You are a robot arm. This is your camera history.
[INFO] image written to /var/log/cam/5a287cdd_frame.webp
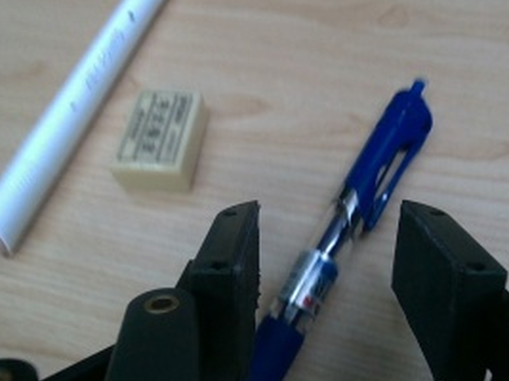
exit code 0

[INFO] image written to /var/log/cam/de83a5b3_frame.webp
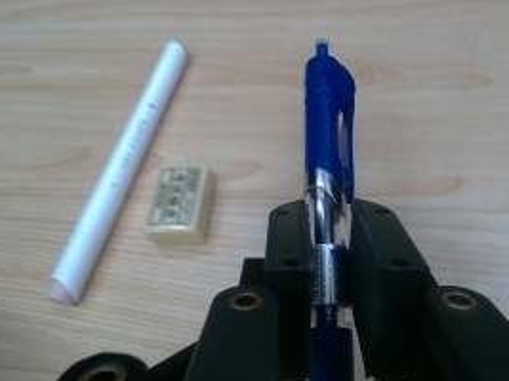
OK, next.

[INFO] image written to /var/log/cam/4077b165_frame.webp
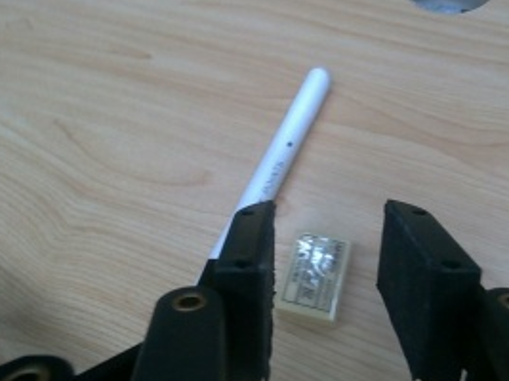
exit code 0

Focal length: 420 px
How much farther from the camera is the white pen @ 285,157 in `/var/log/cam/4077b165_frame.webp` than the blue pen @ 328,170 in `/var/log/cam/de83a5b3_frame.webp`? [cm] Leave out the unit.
6.4
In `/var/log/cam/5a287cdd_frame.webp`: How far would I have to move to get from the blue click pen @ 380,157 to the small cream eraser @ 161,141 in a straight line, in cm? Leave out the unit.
6.6
